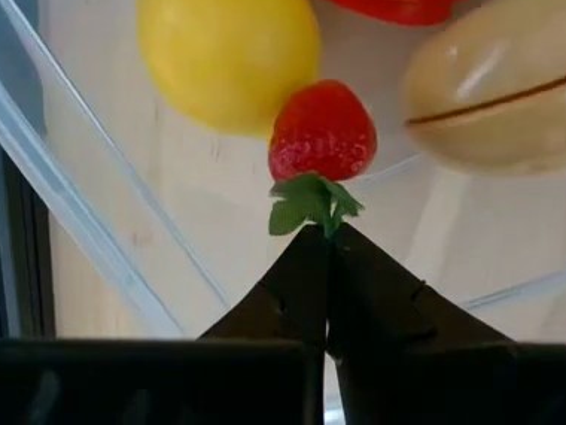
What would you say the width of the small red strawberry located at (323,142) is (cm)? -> 2.3 cm.
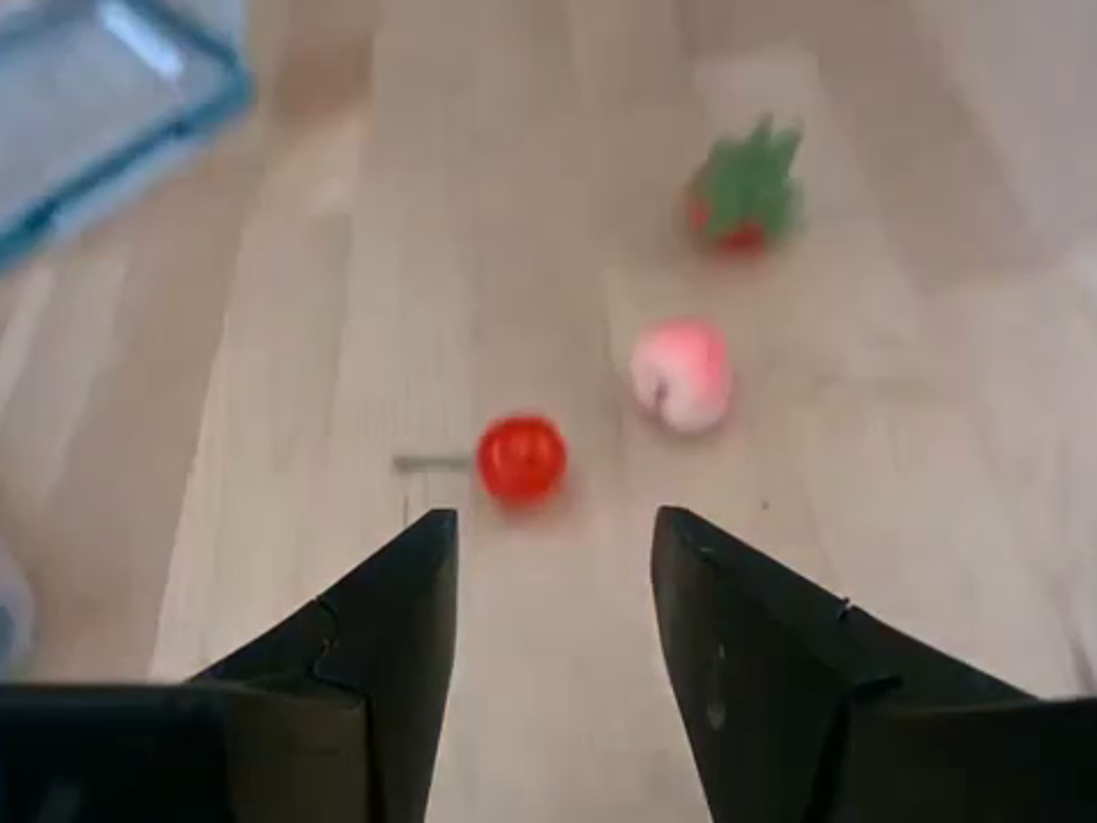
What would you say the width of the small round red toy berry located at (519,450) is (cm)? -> 2.4 cm.
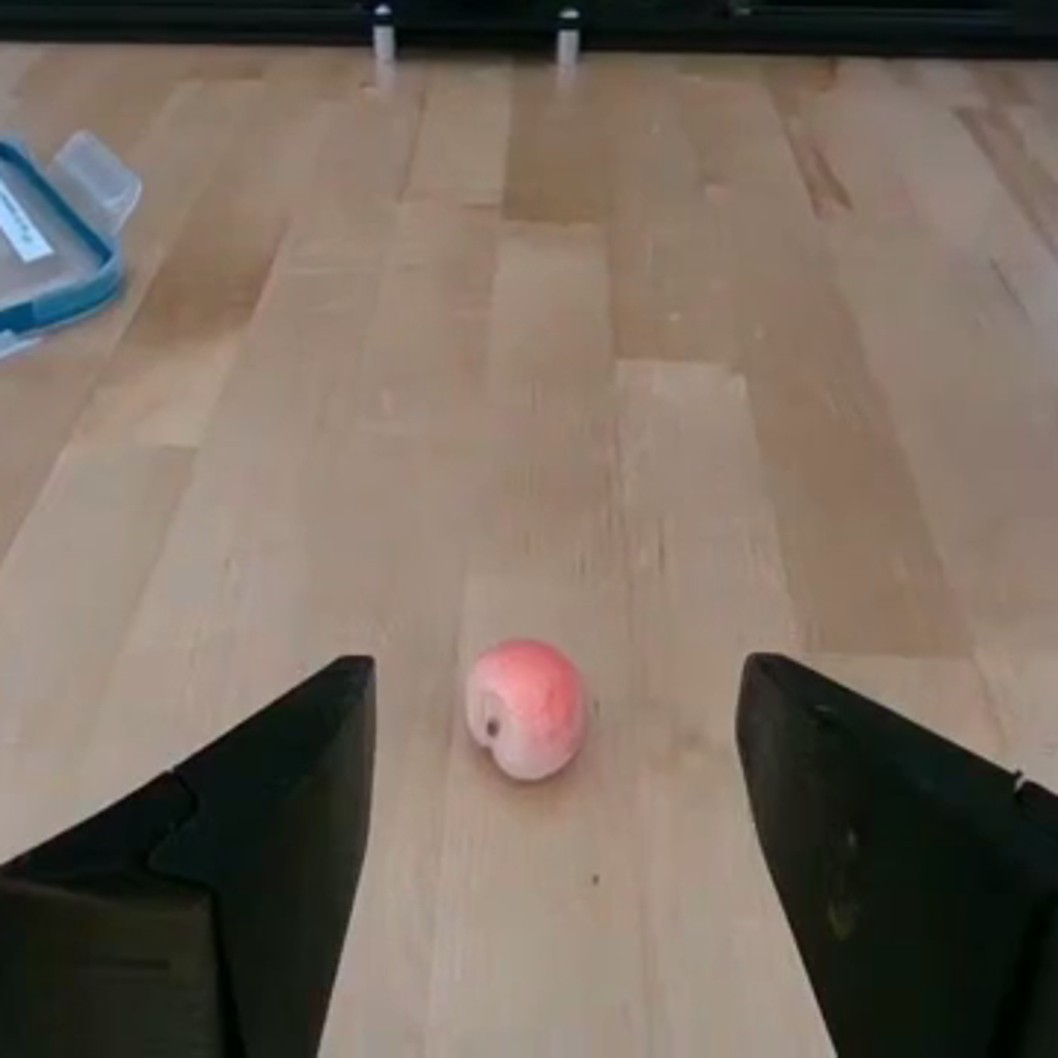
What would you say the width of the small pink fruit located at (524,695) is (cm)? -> 2.7 cm.
